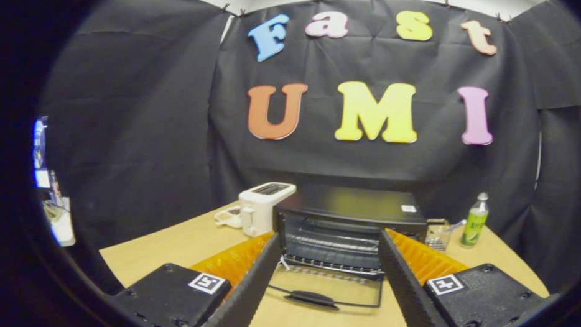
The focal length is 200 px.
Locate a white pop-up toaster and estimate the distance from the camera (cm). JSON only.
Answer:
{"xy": [262, 207], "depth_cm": 53.3}

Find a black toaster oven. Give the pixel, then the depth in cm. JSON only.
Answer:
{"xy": [359, 204], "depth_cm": 42.0}

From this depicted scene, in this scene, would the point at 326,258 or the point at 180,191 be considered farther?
the point at 180,191

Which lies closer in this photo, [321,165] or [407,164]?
[407,164]

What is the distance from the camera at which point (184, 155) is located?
892 mm

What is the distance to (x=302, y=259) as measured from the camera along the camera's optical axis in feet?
1.448

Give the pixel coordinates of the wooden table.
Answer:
[160, 248]

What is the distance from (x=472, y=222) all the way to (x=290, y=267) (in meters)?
0.509

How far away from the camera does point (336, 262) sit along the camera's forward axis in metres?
0.424

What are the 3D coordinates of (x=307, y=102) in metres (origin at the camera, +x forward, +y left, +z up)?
(0.846, -0.068, 0.309)

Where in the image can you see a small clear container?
(438,234)

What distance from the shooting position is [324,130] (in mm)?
815

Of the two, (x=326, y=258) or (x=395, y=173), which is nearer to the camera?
(x=326, y=258)

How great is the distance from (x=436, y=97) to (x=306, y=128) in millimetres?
595

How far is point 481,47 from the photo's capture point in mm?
465

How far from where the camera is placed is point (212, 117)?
3.232ft

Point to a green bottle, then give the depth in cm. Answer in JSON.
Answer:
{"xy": [476, 221], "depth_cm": 34.0}

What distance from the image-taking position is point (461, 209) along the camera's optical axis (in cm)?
58.8

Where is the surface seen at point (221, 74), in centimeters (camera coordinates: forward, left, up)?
(97.2, 42.0, 55.6)

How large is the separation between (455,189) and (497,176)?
9.64 inches

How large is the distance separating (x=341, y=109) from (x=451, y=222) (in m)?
0.755

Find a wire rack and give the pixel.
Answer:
(333, 266)

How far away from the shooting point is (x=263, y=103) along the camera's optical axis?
0.914 meters
